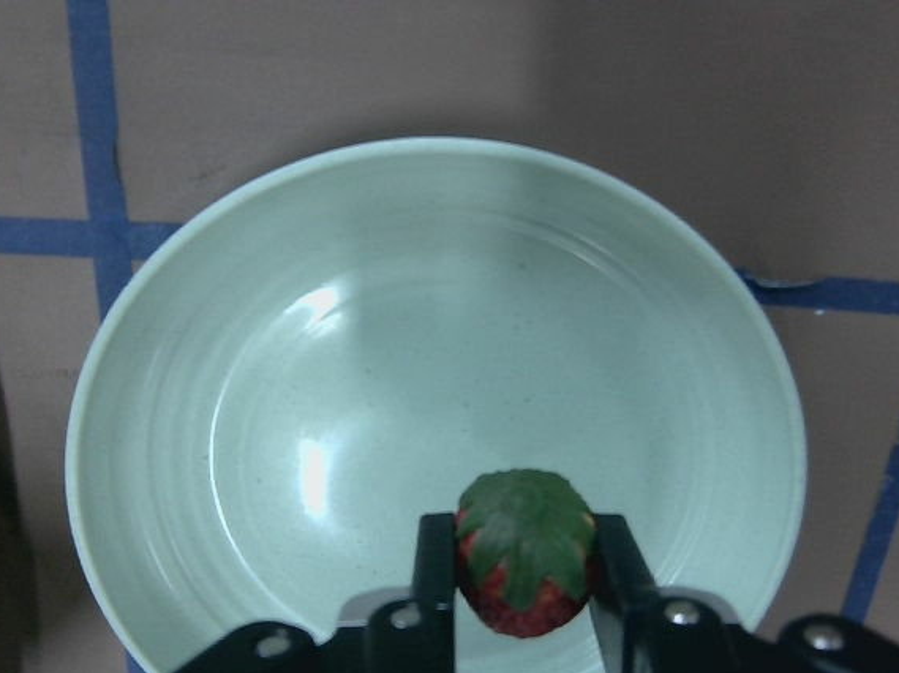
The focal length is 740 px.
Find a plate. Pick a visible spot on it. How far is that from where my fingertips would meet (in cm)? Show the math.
Where the fingertips would meet: pixel (525, 555), depth ≈ 15.9 cm
Plate: pixel (398, 319), depth ≈ 19.8 cm
Ahead = object depth − fingertip depth = 19.8 − 15.9 = 3.9 cm
Right of the fingertips ≈ -3.1 cm
Down from the fingertips ≈ -5.4 cm
Straight-line distance = √(ahead² + right² + down²) = √(3.9² + (-3.1)² + (-5.4)²) = 7.3 cm
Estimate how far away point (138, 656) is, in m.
0.205
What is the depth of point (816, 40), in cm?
18.6
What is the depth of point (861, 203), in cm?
20.2
